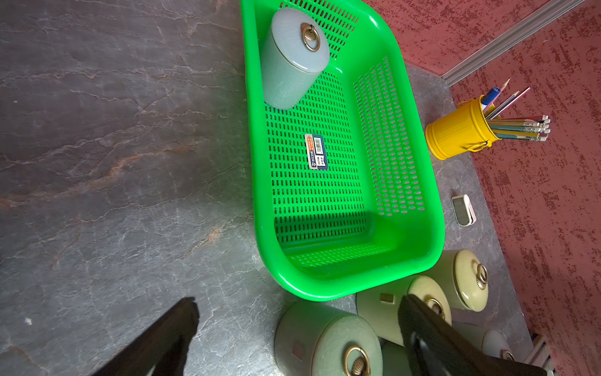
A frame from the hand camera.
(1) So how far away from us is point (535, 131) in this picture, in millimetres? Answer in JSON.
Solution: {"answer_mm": 371}
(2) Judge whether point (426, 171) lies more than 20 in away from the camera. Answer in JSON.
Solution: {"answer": false}
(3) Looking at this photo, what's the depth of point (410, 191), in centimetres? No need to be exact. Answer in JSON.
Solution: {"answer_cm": 31}
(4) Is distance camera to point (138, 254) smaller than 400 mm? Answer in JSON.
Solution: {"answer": true}
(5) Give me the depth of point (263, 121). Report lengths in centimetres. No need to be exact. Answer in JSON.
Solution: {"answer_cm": 19}
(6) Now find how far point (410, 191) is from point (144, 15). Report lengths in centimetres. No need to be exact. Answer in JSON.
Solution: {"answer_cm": 42}
